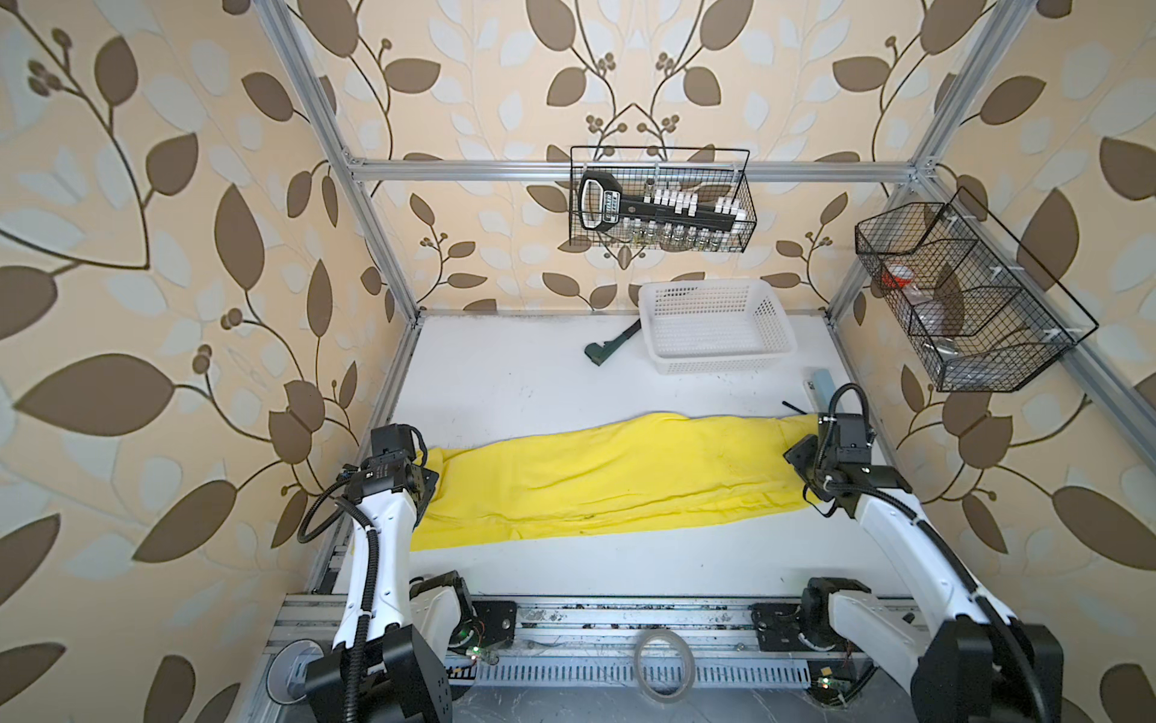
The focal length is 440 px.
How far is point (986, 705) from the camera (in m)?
0.392
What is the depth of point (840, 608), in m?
0.624
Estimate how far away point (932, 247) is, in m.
0.864
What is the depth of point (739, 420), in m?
0.960
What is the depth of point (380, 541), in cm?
48.7
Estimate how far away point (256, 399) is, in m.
0.719
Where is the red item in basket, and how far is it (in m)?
(887, 279), 0.836 m
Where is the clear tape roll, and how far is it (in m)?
(689, 663), 0.686 m
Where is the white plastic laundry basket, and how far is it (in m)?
(713, 326), 1.207 m
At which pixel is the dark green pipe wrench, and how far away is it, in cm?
(597, 353), 112.8 cm
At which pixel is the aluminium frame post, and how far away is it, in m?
(1007, 16), 0.719 m
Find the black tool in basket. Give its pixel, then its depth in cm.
(604, 205), 86.6 cm
